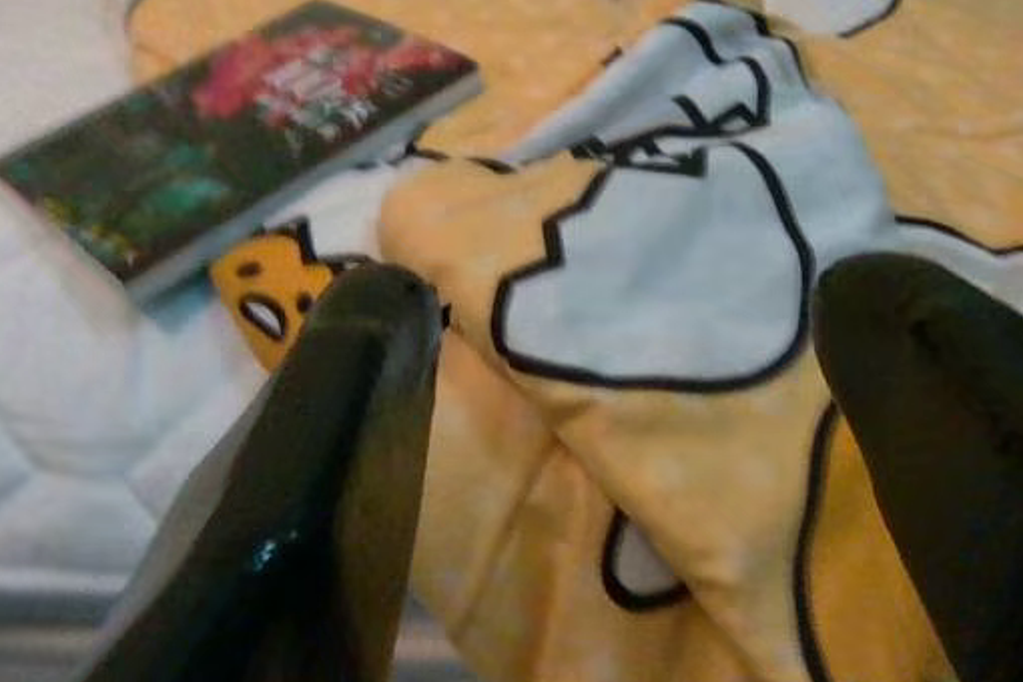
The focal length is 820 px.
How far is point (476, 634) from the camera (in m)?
0.269
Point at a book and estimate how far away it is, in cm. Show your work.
Location: (169, 173)
Edge pixels: (65, 233), (437, 44)
Size in the image = √((437 - 65)² + (233 - 44)²) = 417 px
Physical size ≈ 19.6 cm
Distance = focal length × physical size / size in the image = 820 × 19.6 / 417 = 38.5 cm
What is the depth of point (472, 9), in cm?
47.7
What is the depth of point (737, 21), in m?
0.363
